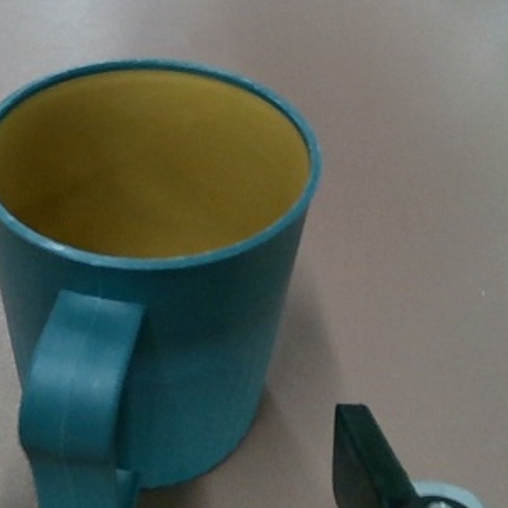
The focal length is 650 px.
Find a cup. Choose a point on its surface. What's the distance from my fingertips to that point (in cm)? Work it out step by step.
Where the fingertips would meet: at (145, 415), depth ≈ 16.4 cm
Cup: at (145, 186), depth ≈ 20.1 cm
Forward = object depth - fingertip depth = 20.1 - 16.4 = 3.7 cm
Right of the fingertips ≈ -0.2 cm
Down from the fingertips ≈ -5.7 cm
Straight-line distance = √(forward² + right² + down²) = √(3.7² + (-0.2)² + (-5.7)²) = 6.8 cm
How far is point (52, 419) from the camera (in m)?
0.116
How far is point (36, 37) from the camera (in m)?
0.398
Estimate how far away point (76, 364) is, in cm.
11.8
